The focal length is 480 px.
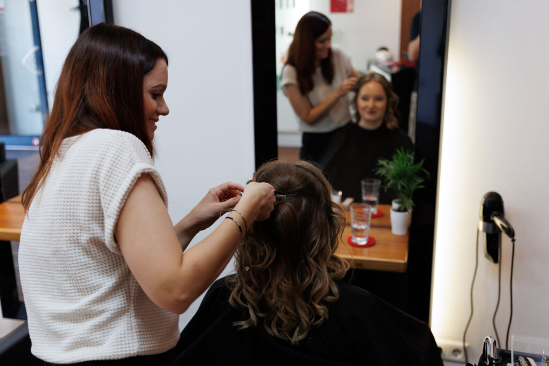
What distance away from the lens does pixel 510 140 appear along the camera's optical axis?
5.81 ft

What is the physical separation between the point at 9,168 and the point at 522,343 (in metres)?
2.53

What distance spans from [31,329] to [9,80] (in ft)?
5.38

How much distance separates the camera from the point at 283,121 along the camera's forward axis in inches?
83.7

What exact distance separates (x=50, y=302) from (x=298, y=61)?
4.80 feet

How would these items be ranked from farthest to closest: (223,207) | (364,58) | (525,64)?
(364,58) → (525,64) → (223,207)

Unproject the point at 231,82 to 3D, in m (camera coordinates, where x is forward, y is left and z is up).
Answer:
(2.02, 0.18, 0.42)

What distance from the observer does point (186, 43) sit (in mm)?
2029

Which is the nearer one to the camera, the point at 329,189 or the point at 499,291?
the point at 329,189

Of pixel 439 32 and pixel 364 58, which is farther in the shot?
pixel 364 58

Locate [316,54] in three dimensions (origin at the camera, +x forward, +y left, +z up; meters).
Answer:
(2.10, -0.18, 0.56)

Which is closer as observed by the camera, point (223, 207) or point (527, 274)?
point (223, 207)

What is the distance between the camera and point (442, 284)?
6.68 ft

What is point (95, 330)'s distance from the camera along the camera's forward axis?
0.99 meters

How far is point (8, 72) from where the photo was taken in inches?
89.9

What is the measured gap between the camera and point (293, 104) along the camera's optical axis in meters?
2.14

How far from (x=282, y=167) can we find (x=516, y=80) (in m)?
0.99

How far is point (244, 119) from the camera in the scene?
6.71ft

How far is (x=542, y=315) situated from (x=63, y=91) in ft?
6.19

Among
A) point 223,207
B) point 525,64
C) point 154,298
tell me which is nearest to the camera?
point 154,298

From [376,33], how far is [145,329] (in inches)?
58.9

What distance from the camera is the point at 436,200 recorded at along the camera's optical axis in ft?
6.12

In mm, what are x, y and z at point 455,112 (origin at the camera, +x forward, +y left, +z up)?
(1831, -690, 267)
